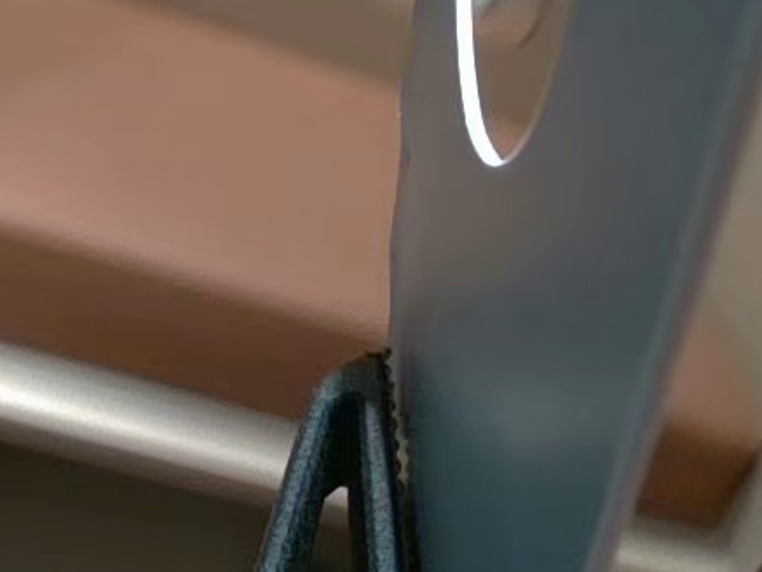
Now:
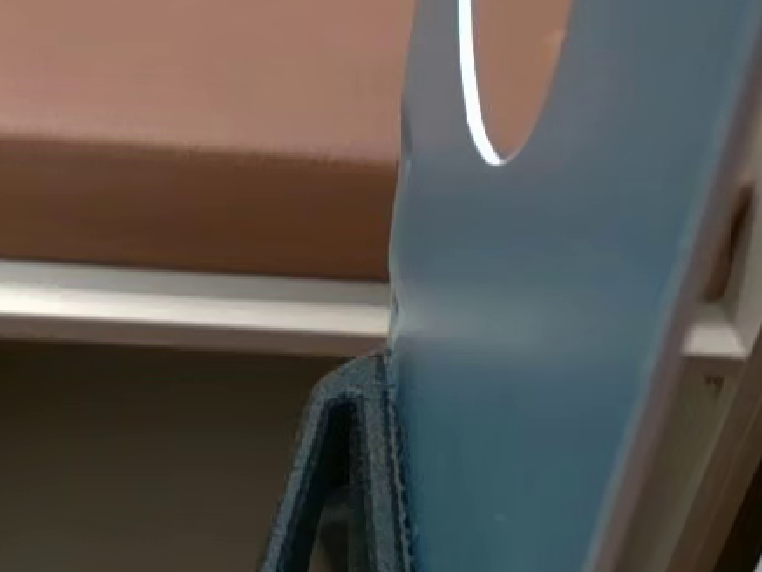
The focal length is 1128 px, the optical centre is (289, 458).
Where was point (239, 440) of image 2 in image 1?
[189, 540]
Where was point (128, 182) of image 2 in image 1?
[213, 321]
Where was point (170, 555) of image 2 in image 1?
out of view
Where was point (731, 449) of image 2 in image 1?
out of view
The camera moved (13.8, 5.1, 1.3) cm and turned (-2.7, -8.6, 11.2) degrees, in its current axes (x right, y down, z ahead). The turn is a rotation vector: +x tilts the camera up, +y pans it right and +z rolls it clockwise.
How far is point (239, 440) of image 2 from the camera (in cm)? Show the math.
In image 1: (189, 540)
Lens distortion: small
Corrected for the turn = (189, 540) rotated by (2.7, 8.6, -11.2) degrees = (370, 488)
Shift in x = 370 - 239 = 131 px
Pixels from centre = 370 - 289 = 81 px
Depth = (focal length * move right - pixels from centre * move ahead) / shift = (1128 * 13.8 - 81 * 1.3) / 131 = (15566.4 - 105.3) / 131 = 15461.1 / 131 = 118.0 cm
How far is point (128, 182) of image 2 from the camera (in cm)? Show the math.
In image 1: (213, 321)
Lens distortion: small
Corrected for the turn = (213, 321) rotated by (2.7, 8.6, -11.2) degrees = (351, 268)
Shift in x = 351 - 128 = 223 px
Pixels from centre = 351 - 289 = 62 px
Depth = (focal length * move right - pixels from centre * move ahead) / shift = (1128 * 13.8 - 62 * 1.3) / 223 = (15566.4 - 80.6) / 223 = 15485.8 / 223 = 69.4 cm
